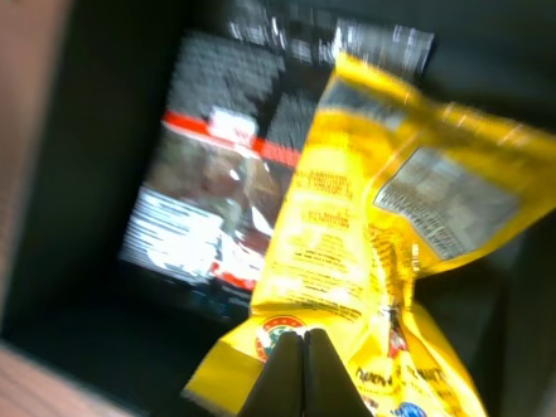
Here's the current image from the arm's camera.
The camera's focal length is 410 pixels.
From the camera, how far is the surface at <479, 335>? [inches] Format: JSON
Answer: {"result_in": 7.4}
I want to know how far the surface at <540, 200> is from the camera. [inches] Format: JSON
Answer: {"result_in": 6.4}
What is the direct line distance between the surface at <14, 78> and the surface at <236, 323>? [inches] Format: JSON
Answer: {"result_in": 7.9}
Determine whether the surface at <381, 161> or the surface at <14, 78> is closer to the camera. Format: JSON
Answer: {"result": "surface at <381, 161>"}
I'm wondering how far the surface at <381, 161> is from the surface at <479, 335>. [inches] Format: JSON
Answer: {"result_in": 3.8}
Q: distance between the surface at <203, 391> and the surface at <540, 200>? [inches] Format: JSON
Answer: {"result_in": 6.2}
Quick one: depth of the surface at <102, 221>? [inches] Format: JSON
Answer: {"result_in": 8.0}
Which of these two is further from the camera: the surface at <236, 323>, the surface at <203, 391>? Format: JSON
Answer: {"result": "surface at <236, 323>"}
